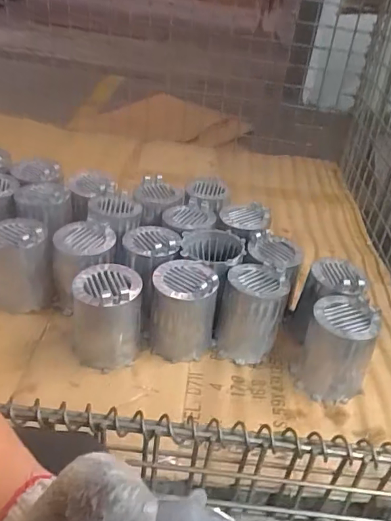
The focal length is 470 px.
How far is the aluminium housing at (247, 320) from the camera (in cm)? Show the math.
Edges: (262, 264), (239, 364)
Physical size: about 14.8 cm
Apparent size = sqrt((262 - 239)^2 + (364 - 264)^2) = 103 px
Depth = focal length * physical size / apparent size = 470 * 14.8 / 103 = 67.5 cm
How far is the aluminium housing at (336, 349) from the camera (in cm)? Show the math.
Edges: (352, 295), (317, 401)
Physical size: about 15.1 cm
Apparent size = sqrt((352 - 317)^2 + (401 - 295)^2) = 112 px
Depth = focal length * physical size / apparent size = 470 * 15.1 / 112 = 63.4 cm
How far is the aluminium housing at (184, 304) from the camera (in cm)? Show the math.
Edges: (186, 259), (180, 362)
Physical size: about 14.4 cm
Apparent size = sqrt((186 - 180)^2 + (362 - 259)^2) = 103 px
Depth = focal length * physical size / apparent size = 470 * 14.4 / 103 = 65.7 cm
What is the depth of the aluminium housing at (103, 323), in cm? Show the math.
Edges: (107, 263), (107, 369)
Physical size: about 14.3 cm
Apparent size = 369 - 263 = 106 px
Depth = focal length * physical size / apparent size = 470 * 14.3 / 106 = 63.4 cm
